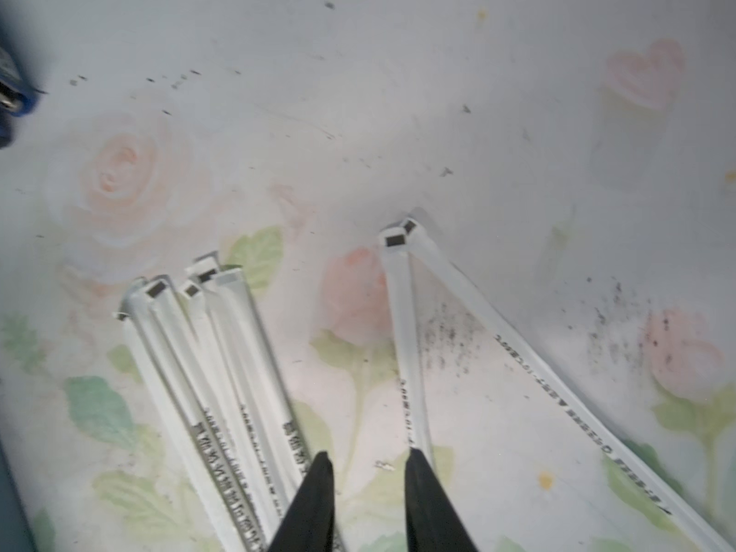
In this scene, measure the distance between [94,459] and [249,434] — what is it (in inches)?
3.84

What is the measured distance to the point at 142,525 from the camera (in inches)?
6.59

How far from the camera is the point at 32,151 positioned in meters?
0.180

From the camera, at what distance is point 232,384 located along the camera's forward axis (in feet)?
0.530

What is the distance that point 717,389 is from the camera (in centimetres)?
15.3

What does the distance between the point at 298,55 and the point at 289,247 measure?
9.9 cm

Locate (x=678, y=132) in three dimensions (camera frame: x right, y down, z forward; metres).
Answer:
(0.153, -0.066, 0.159)

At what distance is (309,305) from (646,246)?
0.172m

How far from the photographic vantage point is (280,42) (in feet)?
0.573

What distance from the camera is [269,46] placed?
0.175m

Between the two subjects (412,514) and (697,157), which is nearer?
(412,514)

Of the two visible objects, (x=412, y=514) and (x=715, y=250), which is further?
(x=715, y=250)

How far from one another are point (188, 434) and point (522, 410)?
0.178 meters

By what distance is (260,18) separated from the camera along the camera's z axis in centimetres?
17.6

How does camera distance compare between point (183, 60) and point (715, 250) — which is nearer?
point (715, 250)

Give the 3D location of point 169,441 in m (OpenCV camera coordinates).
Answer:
(-0.112, 0.087, 0.169)

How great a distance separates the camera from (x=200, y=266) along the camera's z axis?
0.169 m

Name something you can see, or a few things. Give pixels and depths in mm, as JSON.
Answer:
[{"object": "single straw", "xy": [408, 358], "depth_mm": 158}]
